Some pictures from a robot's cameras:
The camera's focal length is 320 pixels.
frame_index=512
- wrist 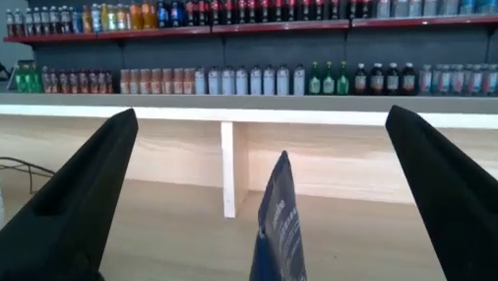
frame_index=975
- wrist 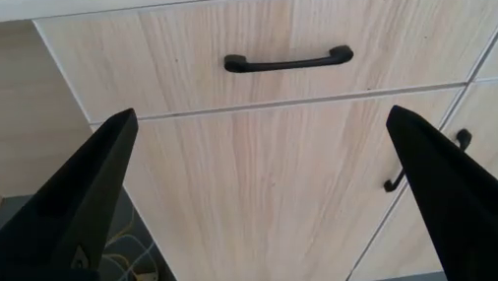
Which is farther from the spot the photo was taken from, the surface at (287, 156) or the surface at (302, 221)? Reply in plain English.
Of the surface at (287, 156) and the surface at (302, 221), the more remote from the camera is the surface at (302, 221).
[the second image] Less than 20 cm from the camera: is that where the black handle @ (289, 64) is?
no
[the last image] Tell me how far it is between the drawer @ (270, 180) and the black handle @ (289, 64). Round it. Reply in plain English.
In the real scene, the drawer @ (270, 180) and the black handle @ (289, 64) are separated by 24 cm, point to point.
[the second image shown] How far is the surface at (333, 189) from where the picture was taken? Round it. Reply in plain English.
By my estimate, the surface at (333, 189) is 59 cm from the camera.
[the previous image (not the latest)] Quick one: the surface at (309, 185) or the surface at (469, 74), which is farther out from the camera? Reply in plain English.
Between the surface at (469, 74) and the surface at (309, 185), the greater distance from the camera belongs to the surface at (469, 74).
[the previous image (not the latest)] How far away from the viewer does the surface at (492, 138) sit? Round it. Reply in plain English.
Looking through the camera, the surface at (492, 138) is about 46 cm away.
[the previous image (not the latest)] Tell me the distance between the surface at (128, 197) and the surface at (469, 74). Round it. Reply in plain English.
Between the surface at (128, 197) and the surface at (469, 74), the distance is 157 cm.
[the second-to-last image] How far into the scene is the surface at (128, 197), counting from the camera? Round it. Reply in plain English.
From where the picture was taken, the surface at (128, 197) is about 58 cm away.
